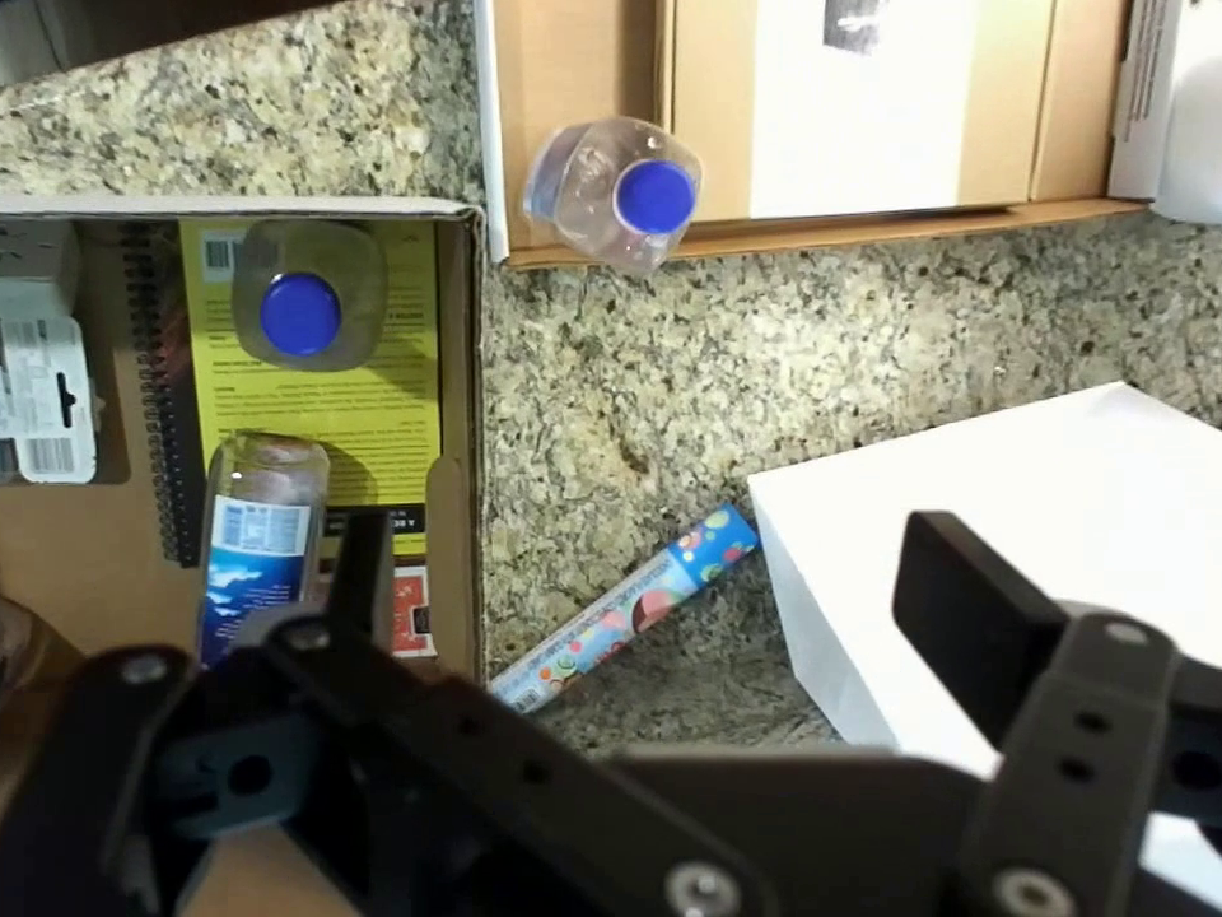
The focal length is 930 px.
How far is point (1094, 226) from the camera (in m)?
0.61
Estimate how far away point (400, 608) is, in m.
0.61
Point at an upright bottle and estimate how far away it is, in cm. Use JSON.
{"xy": [307, 299], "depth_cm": 34.3}
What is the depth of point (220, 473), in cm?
50.1
